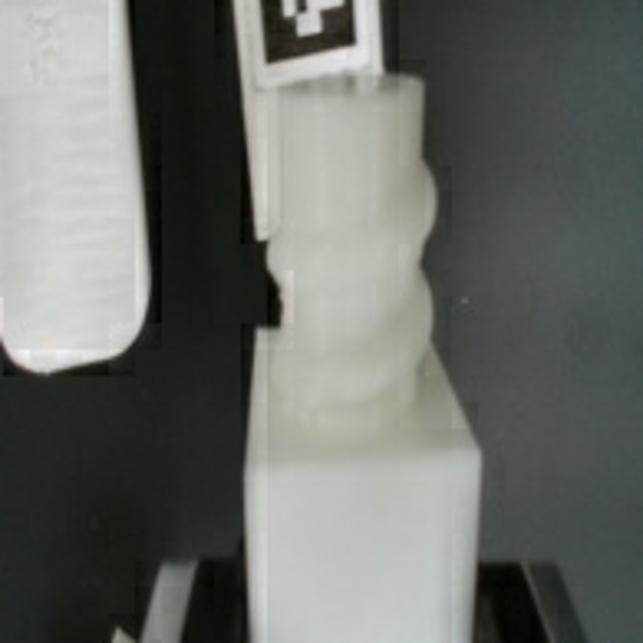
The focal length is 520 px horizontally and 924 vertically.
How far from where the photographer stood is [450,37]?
0.463 ft

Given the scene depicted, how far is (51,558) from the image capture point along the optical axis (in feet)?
0.492

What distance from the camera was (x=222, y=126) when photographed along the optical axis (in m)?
0.139

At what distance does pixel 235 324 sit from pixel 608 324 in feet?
0.356

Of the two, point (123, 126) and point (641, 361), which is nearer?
point (123, 126)

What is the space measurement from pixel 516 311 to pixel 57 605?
141 millimetres

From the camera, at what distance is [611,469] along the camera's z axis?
0.158 metres

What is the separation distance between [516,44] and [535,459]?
6.8 centimetres

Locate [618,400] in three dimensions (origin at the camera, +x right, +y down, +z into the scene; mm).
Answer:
(89, 13, 156)

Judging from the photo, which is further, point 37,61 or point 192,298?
point 192,298

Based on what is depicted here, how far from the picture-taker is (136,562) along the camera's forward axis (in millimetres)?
152

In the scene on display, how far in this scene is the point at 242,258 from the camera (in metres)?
0.144

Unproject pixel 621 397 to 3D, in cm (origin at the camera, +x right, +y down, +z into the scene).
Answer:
(9.0, 1.3, 15.6)

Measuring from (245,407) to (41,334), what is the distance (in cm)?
5.2

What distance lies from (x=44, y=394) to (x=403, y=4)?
11.5 centimetres

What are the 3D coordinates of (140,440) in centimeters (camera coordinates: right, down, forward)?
(-5.1, 1.9, 14.8)

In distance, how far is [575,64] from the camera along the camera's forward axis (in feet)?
0.473

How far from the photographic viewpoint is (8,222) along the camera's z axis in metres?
0.121

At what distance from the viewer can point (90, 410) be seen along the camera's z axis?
14.6 cm

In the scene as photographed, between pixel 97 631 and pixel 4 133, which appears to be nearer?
pixel 4 133

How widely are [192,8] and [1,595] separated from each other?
108 millimetres
